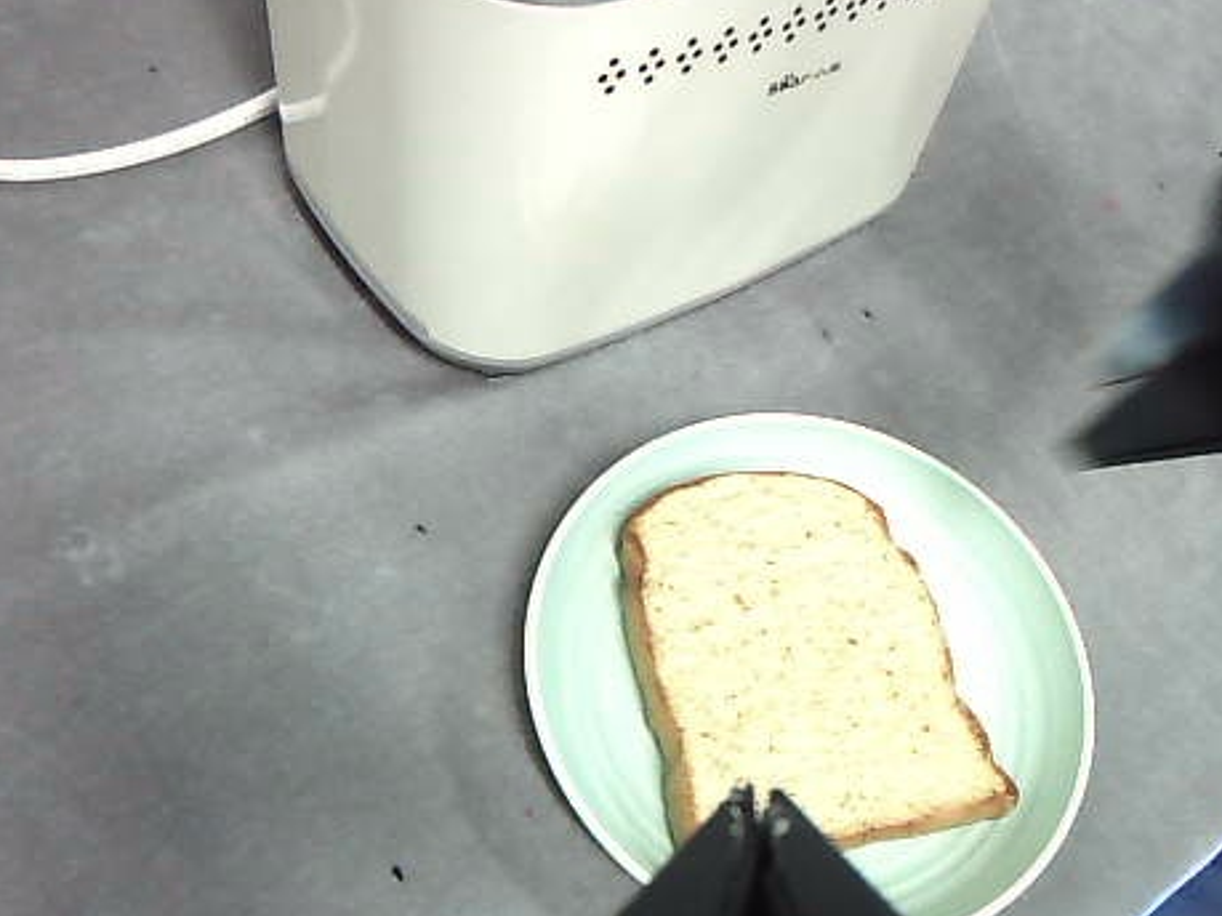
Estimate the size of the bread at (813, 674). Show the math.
True size: about 14.1 cm
Opposite edges: (770, 475), (851, 844)
Size in the image = sqrt((851 - 770)^2 + (844 - 475)^2) = 378 px
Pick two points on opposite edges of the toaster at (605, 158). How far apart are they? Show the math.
True size: about 24.6 cm
Opposite edges: (288, 158), (917, 158)
Size in the image = 917 - 288 = 629 px
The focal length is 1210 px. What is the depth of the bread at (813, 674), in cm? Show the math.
Depth = focal length * true size / size in the image = 1210 * 14.1 / 378 = 45.1 cm
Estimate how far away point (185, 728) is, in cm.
37.8
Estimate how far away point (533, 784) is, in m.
0.396
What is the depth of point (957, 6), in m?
0.424
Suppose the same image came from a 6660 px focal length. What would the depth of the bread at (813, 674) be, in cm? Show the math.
Depth = focal length * true size / size in the image = 6660 * 14.1 / 378 = 248.4 cm
